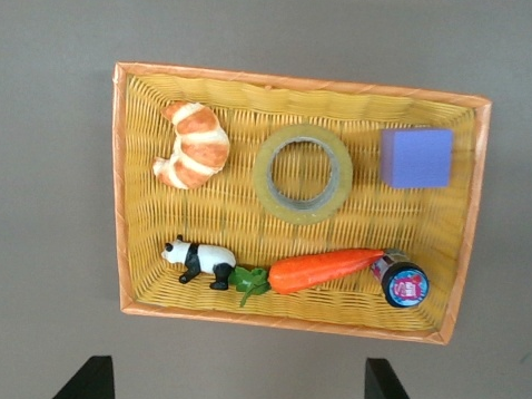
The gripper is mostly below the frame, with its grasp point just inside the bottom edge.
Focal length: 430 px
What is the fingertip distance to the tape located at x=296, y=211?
About 0.334 metres
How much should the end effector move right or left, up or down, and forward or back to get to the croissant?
Left 0.060 metres, up 0.116 metres and forward 0.318 metres
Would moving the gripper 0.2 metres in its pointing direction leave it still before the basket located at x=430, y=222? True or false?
True
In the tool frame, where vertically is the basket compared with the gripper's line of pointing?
Up 0.029 metres
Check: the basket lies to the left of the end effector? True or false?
False
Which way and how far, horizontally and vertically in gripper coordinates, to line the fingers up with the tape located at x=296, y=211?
Right 0.044 metres and up 0.045 metres
